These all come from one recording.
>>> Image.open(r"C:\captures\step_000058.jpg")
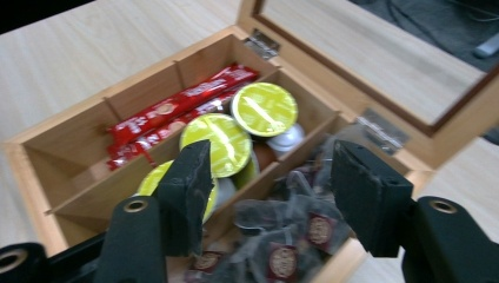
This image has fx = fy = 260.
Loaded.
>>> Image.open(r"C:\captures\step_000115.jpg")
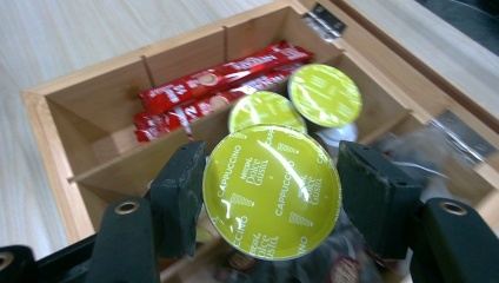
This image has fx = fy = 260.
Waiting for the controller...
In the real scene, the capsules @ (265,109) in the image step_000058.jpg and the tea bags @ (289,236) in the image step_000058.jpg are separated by 10 cm, point to point.
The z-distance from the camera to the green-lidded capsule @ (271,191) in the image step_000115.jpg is 8 cm.
